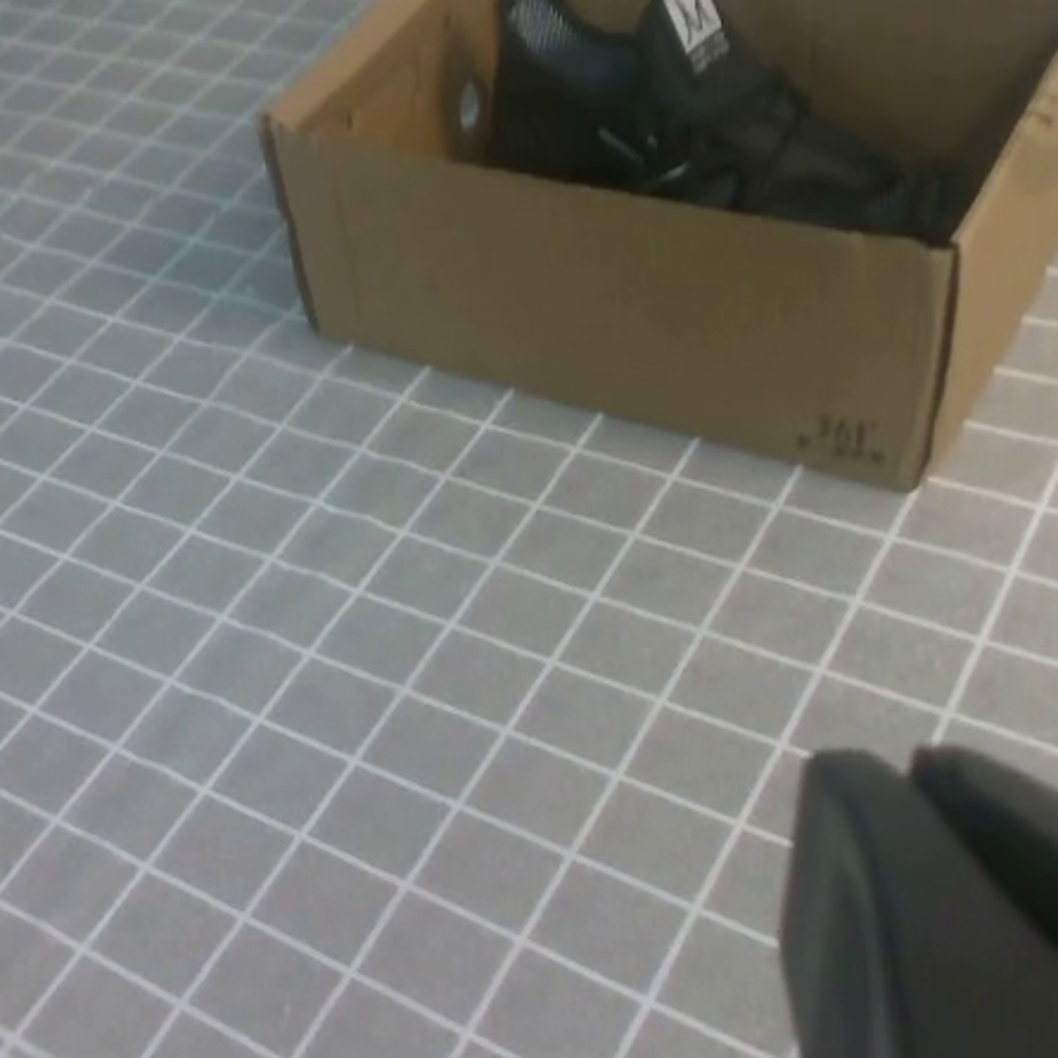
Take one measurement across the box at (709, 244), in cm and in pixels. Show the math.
Physical size ≈ 35.7 cm
Opposite edges: (292, 244), (1056, 244)
Size in the image = 1056 - 292 = 764 px
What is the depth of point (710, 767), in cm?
54.3
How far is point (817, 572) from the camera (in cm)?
59.7
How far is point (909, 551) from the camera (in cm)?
59.5
